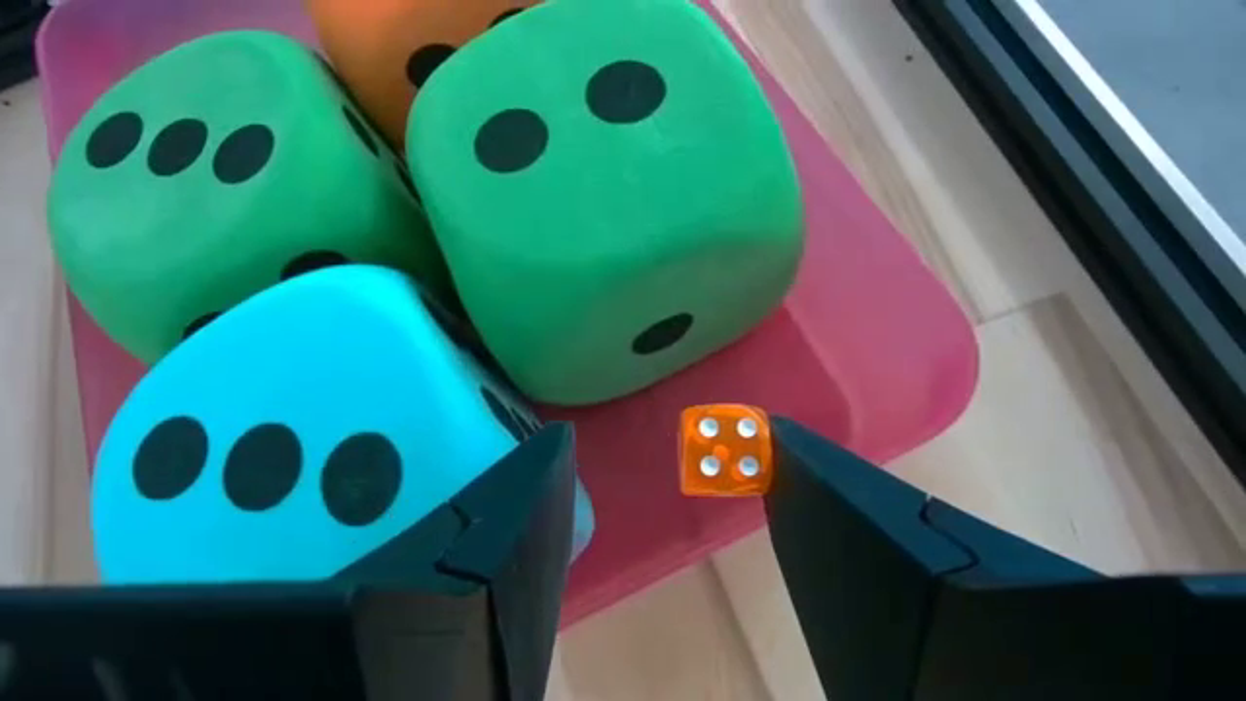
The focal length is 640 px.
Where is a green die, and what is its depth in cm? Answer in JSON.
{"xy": [598, 156], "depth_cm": 13.5}
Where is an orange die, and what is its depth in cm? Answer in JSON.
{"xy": [725, 429], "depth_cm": 10.4}
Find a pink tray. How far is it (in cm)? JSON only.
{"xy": [859, 361], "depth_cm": 19.2}
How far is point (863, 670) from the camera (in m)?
0.07
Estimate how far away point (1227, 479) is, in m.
0.17
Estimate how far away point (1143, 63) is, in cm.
110.2
